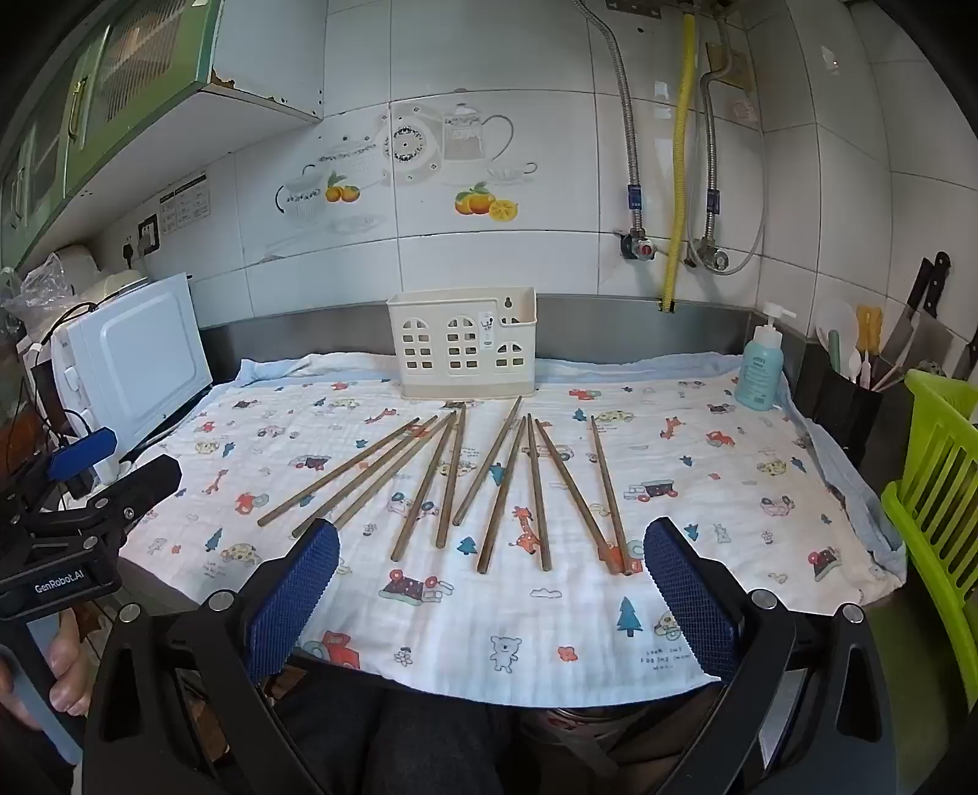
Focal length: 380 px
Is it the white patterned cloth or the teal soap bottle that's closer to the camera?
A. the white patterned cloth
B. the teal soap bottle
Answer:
A
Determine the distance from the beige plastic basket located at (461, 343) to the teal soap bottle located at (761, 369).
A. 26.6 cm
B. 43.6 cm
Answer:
B
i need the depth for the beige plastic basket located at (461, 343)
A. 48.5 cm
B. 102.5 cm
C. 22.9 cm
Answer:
A
